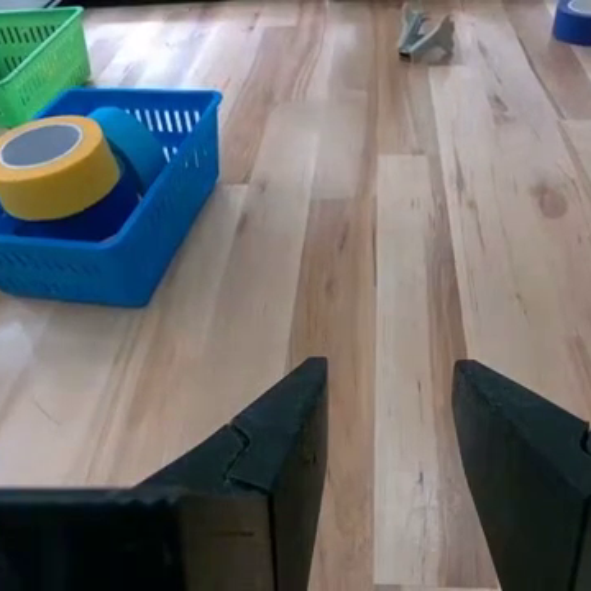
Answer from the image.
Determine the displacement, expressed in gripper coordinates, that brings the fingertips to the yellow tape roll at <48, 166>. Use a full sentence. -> Go 16 cm to the left, 3 cm up and 17 cm forward.
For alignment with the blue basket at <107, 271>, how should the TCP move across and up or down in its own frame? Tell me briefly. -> You'd move 13 cm to the left and 2 cm down.
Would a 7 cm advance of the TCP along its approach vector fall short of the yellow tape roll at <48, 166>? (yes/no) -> Yes
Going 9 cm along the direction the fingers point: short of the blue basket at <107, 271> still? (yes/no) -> Yes
